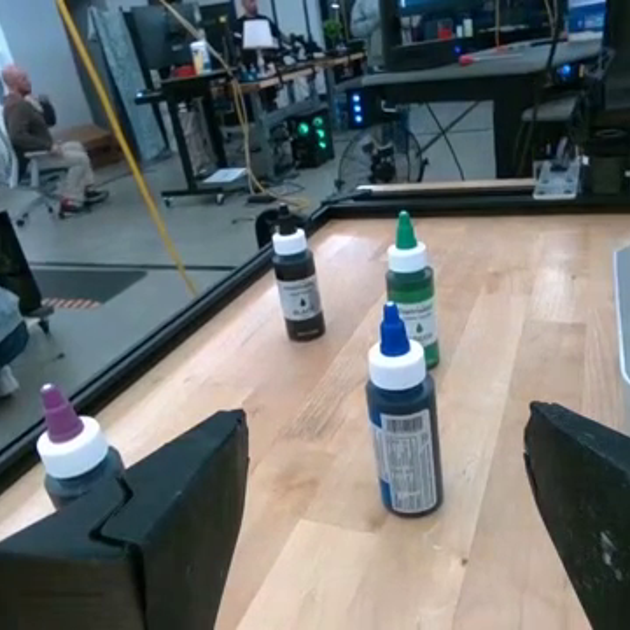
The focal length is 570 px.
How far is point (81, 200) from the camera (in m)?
4.510
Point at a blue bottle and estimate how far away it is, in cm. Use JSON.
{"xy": [401, 385], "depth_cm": 27.2}
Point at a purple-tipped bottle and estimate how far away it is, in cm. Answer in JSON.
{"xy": [83, 462], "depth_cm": 25.1}
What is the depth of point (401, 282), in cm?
40.1
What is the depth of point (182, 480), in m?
0.073
